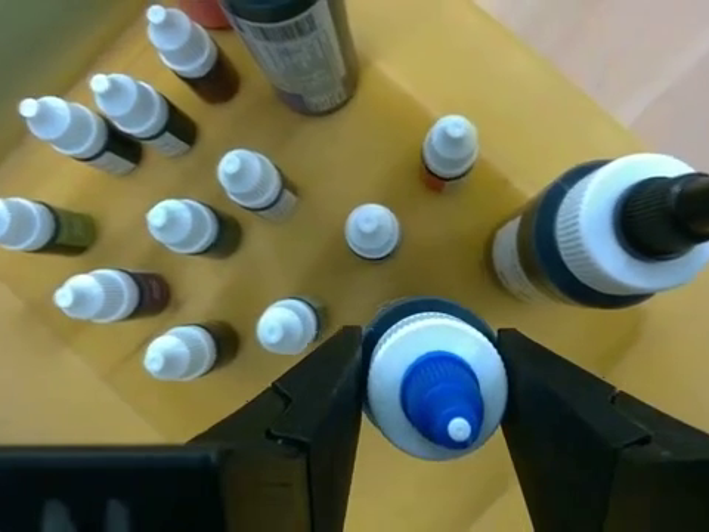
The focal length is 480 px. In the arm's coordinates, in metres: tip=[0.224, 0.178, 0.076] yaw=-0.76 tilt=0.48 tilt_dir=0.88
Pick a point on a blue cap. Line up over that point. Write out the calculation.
Blue cap: at (435, 387)
Spot straight below the gripper: (437, 353)
Gap right in the image ≈ -0.002 m
Gap up in the image ≈ -0.003 m
Image right, in the arm's axes = (cos(yaw), sin(yaw)) = (cos(-0.76), sin(-0.76)) = (0.725, -0.689)
Image up, in the arm's axes = (-sin(yaw), cos(yaw)) = (0.689, 0.725)
Move = gap right × image right + gap up × image up = -0.002 × (0.725, -0.689) + (-0.003) × (0.689, 0.725) = (-0.004, -0.001) m
New position = tip + move = (0.224, 0.178) + (-0.004, -0.001) = (0.220, 0.177) m
Length of the move = √((-0.004)² + (-0.001)²) = 0.004 m
Lined up already (within 0.02 m)? 0.004 < 0.02, so yes
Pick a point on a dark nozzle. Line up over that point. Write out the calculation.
Dark nozzle: at (665, 216)
Spot straight below the gripper: (437, 353)
Gap right in the image ≈ 0.037 m
Gap up in the image ≈ 0.025 m
Image right, in the arm's axes = (cos(yaw), sin(yaw)) = (cos(-0.76), sin(-0.76)) = (0.725, -0.689)
Image up, in the arm's axes = (-sin(yaw), cos(yaw)) = (0.689, 0.725)
Move = gap right × image right + gap up × image up = 0.037 × (0.725, -0.689) + 0.025 × (0.689, 0.725) = (0.044, -0.007) m
New position = tip + move = (0.224, 0.178) + (0.044, -0.007) = (0.268, 0.171) m
Length of the move = √(0.044² + (-0.007)²) = 0.045 m
Lined up already (within 0.02 m)? 0.045 ≥ 0.02, so no
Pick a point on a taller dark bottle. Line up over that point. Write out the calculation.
Taller dark bottle: at (294, 52)
Spot straight below the gripper: (437, 353)
Gap right in the image ≈ -0.040 m
Gap up in the image ≈ 0.087 m
Image right, in the arm's axes = (cos(yaw), sin(yaw)) = (cos(-0.76), sin(-0.76)) = (0.725, -0.689)
Image up, in the arm's axes = (-sin(yaw), cos(yaw)) = (0.689, 0.725)
Move = gap right × image right + gap up × image up = -0.040 × (0.725, -0.689) + 0.087 × (0.689, 0.725) = (0.031, 0.091) m
New position = tip + move = (0.224, 0.178) + (0.031, 0.091) = (0.255, 0.269) m
Length of the move = √(0.031² + 0.091²) = 0.096 m
Lined up already (within 0.02 m)? 0.096 ≥ 0.02, so no
